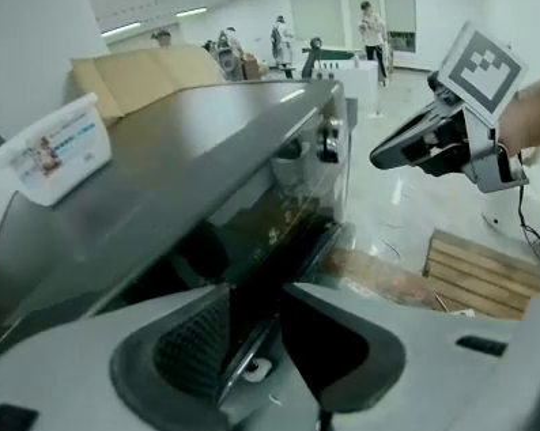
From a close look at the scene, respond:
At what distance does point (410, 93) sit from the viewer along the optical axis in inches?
120.09

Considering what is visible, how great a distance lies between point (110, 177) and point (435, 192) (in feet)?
6.809

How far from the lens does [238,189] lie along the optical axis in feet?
0.500

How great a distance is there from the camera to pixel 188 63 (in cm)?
63.2

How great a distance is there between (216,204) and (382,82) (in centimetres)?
480.2

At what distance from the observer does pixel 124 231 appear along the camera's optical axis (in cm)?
13.2

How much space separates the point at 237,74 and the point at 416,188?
12.609ft

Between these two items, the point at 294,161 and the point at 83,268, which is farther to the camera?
the point at 294,161

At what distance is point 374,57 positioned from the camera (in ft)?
10.504

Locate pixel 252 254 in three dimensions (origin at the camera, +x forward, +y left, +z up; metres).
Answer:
(0.191, 0.016, -0.037)

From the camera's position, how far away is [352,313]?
0.066 m

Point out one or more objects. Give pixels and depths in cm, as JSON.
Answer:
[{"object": "door", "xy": [282, 252], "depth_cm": 23.6}]

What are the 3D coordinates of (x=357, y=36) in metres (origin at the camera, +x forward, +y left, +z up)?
(3.793, -2.297, 4.354)

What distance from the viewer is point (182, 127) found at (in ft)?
0.761

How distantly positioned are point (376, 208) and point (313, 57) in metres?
2.545

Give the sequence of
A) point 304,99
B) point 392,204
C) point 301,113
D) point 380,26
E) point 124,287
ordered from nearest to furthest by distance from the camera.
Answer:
point 124,287 < point 301,113 < point 304,99 < point 392,204 < point 380,26

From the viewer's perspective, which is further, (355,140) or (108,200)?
(355,140)

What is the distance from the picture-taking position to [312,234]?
0.301m
